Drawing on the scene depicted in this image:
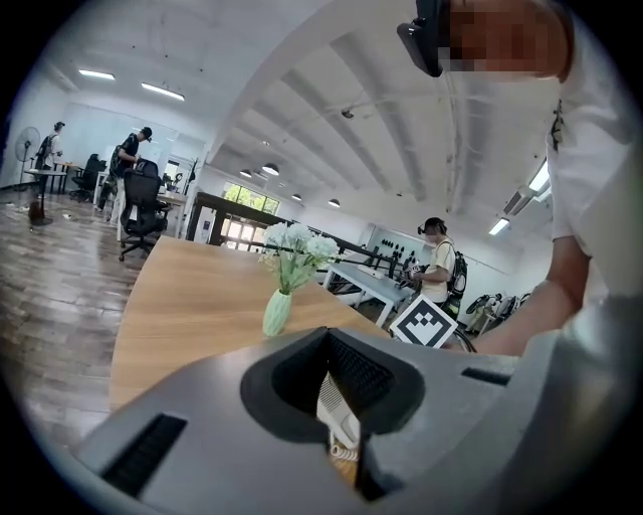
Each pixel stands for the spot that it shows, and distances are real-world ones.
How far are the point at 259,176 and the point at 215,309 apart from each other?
6863 mm

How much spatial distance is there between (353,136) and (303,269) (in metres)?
4.610

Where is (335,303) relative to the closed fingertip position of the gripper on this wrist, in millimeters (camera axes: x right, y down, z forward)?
(46, 183, 592)

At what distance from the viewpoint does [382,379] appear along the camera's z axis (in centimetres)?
6.4

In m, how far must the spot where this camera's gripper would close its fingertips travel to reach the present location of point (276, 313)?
0.261

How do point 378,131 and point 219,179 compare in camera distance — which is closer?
point 378,131

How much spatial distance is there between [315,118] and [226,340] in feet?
14.645

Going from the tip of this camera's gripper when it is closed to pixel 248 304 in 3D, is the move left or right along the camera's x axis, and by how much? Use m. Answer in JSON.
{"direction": "left", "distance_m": 0.245}

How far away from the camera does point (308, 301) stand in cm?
62.4

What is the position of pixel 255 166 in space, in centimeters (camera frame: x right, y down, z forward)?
(-304.4, -391.1, 590.3)

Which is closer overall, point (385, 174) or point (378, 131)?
point (378, 131)

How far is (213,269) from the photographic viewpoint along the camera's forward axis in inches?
20.99

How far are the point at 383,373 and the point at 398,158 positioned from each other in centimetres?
487.4

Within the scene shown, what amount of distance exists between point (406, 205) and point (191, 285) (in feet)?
20.658

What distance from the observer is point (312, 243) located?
298mm

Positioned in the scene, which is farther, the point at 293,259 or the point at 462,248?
the point at 462,248

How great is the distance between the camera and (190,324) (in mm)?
259

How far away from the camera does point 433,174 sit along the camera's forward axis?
3.321 m

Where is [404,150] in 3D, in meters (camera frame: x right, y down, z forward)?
(1.927, -2.479, 2.963)

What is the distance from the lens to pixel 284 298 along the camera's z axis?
1.092 feet

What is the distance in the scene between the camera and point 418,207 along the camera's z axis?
495.5 centimetres

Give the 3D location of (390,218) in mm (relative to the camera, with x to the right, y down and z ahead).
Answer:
(2580, -1362, 5528)

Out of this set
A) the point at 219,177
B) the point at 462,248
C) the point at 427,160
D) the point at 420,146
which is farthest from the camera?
the point at 219,177

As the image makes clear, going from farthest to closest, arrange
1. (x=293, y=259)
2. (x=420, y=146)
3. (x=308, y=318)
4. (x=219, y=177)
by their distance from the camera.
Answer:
1. (x=219, y=177)
2. (x=420, y=146)
3. (x=308, y=318)
4. (x=293, y=259)

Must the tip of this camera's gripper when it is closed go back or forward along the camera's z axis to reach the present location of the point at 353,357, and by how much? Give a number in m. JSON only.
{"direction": "back", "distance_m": 0.029}

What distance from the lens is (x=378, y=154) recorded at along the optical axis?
150.91 inches

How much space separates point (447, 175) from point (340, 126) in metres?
2.848
